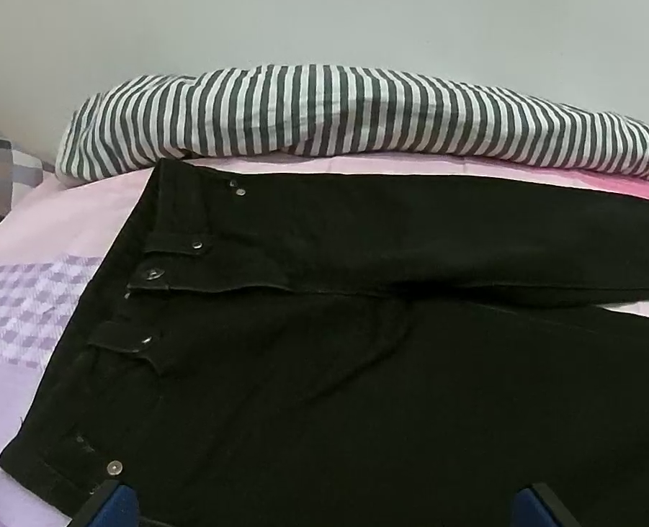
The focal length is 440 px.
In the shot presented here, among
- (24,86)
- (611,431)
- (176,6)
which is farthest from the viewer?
(24,86)

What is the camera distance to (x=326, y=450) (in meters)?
0.232

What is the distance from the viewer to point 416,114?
48.8 cm

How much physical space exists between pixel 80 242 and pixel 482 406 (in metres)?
0.415

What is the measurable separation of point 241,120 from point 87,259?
0.229m

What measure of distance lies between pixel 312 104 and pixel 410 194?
0.504 feet

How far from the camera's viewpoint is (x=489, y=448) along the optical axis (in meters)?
0.228

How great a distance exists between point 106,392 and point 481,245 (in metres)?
0.320

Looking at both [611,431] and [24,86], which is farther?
[24,86]

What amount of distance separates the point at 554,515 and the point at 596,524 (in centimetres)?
16.8

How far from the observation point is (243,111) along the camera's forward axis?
490 millimetres

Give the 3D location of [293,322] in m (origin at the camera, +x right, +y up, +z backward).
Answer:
(-0.021, -0.041, -0.303)

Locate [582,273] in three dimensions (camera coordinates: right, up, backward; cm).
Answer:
(22.4, 0.0, -34.3)

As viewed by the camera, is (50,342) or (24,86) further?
(24,86)

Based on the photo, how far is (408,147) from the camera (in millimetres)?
524

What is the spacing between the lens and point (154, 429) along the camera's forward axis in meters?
0.242

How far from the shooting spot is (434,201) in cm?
43.7

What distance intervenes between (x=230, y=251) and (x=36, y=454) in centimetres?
22.0

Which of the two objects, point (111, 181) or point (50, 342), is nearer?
point (50, 342)

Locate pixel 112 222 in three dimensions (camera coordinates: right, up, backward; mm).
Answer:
(-230, 53, -449)

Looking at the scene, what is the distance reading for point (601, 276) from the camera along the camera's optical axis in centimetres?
34.3

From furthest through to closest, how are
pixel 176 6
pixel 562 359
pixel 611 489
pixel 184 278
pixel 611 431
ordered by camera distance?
pixel 176 6 → pixel 184 278 → pixel 562 359 → pixel 611 431 → pixel 611 489

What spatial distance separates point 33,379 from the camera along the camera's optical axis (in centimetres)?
28.3
